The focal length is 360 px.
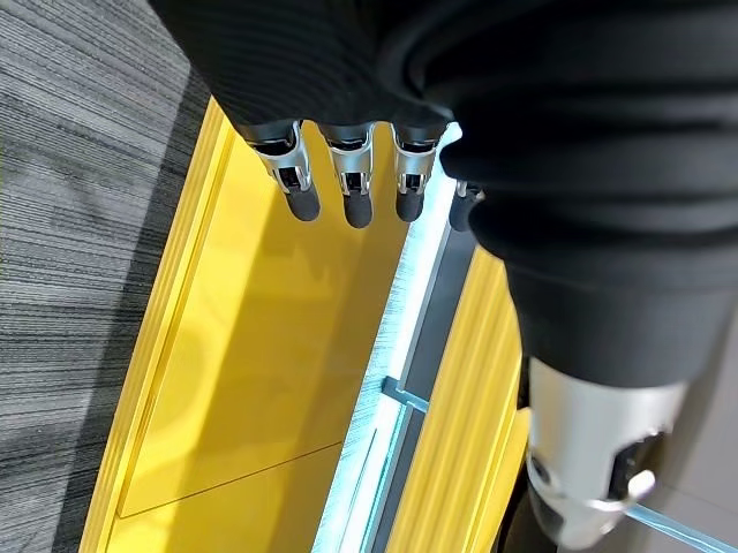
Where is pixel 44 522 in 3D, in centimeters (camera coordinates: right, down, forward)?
(-42.4, 28.7, 45.0)

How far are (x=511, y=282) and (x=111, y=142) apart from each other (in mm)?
566

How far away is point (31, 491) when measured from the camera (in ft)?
1.426

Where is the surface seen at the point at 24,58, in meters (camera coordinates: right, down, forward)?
(-0.370, -0.251, 0.368)

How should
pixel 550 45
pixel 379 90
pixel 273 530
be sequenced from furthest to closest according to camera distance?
pixel 273 530
pixel 379 90
pixel 550 45

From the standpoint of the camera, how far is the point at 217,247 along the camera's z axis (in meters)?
0.305

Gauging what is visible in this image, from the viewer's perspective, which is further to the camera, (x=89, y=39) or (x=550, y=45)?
(x=89, y=39)

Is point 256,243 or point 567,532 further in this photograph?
point 256,243

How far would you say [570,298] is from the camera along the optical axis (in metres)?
0.047

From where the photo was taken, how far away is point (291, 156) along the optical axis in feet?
0.389

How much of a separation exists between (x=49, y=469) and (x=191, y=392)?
298 mm

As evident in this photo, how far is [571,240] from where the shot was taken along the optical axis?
0.043 meters

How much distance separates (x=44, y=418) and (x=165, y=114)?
1.387ft

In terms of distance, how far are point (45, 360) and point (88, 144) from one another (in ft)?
0.865

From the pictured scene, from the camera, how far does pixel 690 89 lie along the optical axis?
1.41 inches

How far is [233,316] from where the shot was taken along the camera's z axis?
0.347 metres

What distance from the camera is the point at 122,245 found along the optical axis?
0.482 metres

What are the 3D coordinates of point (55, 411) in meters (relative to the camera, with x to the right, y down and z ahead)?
(-0.400, 0.143, 0.447)

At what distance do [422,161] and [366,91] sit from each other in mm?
84

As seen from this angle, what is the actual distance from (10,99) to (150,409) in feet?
1.190

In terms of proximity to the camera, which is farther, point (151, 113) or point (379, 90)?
point (151, 113)

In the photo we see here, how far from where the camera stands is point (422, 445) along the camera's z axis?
0.180 metres

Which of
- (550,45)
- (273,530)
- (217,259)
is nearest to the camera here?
(550,45)
